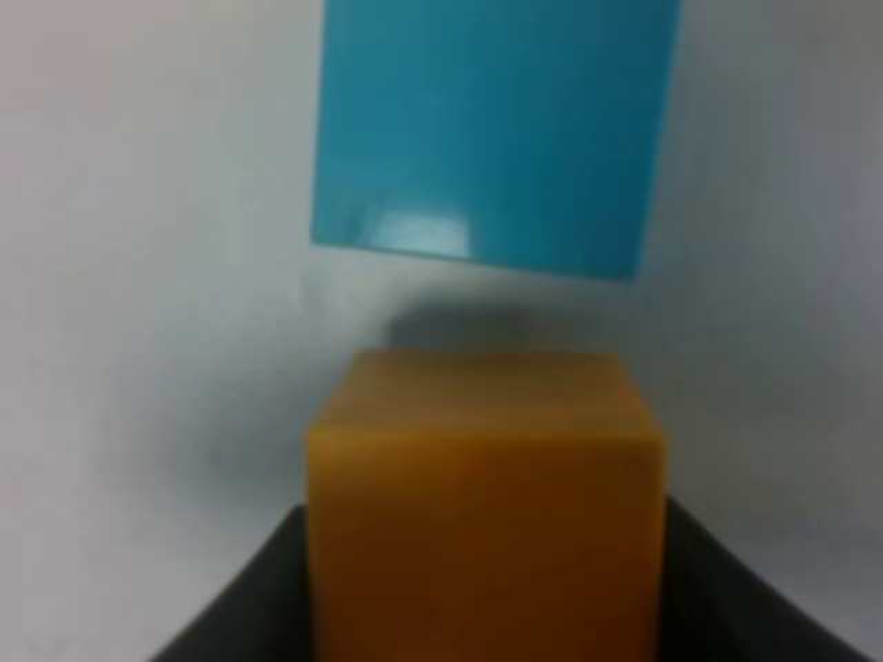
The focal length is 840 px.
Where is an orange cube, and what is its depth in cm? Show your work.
Pixel: (489, 486)
Edges: (309, 506), (664, 506)
Span in pixels = 664 − 309 = 355 px
Real span ≈ 4.3 cm
Depth = focal length × real span ÷ span in pixels = 840 × 4.3 ÷ 355 = 10.2 cm
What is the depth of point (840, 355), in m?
0.130
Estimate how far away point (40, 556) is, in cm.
15.6
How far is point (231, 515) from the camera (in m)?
0.150
